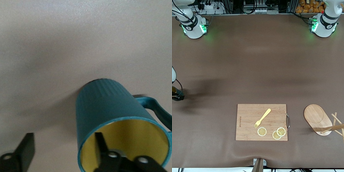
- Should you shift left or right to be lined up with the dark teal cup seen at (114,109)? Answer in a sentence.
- The side of the gripper that the dark teal cup seen at (114,109) is on is the right.
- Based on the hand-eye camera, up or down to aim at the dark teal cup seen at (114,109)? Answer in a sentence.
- In image space, the end effector points at the dark teal cup seen at (114,109) after moving up.
